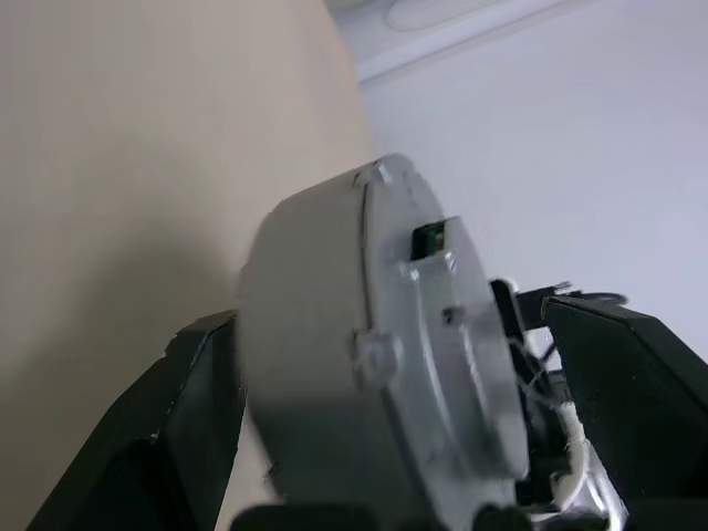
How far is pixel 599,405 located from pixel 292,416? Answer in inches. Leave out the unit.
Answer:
2.2
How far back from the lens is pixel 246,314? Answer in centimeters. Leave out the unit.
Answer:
7.2
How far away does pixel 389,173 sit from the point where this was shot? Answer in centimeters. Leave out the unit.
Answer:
8.9
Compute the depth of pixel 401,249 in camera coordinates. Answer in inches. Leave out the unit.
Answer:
3.1
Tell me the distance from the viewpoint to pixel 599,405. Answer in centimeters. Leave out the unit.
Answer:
8.0
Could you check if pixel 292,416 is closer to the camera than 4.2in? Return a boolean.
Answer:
true
